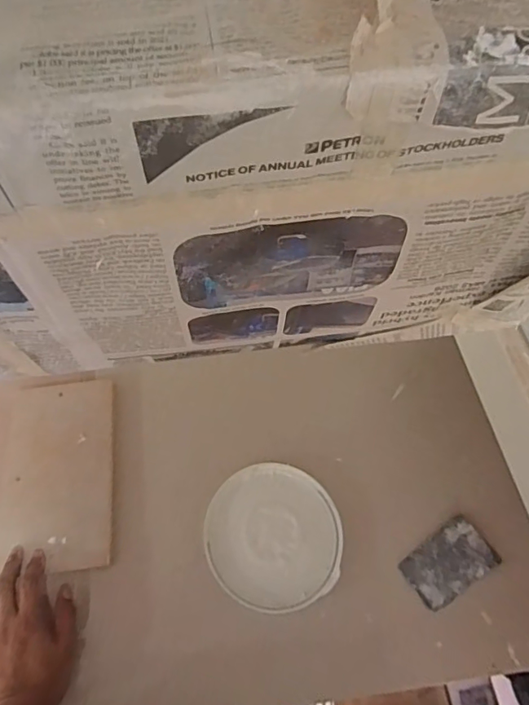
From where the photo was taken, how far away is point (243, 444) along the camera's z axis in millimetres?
701

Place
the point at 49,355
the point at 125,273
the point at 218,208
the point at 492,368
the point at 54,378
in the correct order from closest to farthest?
the point at 218,208
the point at 125,273
the point at 49,355
the point at 492,368
the point at 54,378

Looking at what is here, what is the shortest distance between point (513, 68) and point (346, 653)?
2.133 ft

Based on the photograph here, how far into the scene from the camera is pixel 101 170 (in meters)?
0.18

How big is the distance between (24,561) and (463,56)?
26.65 inches

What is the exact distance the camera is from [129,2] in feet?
0.57

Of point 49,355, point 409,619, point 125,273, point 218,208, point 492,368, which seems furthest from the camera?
point 409,619

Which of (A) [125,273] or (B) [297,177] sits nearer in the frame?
(B) [297,177]

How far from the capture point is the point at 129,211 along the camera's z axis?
20.1cm

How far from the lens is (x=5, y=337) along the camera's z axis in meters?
0.28

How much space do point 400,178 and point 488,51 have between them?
2.19 inches

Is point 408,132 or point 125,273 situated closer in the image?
point 408,132

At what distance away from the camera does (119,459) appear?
69.8 centimetres

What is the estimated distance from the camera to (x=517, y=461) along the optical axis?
0.51m

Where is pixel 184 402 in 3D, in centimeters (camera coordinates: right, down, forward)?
(-11.8, 7.2, 71.5)

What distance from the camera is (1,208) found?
0.19 meters

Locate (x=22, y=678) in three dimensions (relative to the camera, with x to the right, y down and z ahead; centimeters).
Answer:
(-26.2, 35.0, 53.7)

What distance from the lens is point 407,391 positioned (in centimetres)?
75.5

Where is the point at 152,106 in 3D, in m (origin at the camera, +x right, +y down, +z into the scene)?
(-0.038, -0.084, 0.159)

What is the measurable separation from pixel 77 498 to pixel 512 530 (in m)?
0.56

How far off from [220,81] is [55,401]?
65.9 cm

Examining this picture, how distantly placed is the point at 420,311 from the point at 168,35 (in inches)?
8.97

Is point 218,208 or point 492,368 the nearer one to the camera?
point 218,208
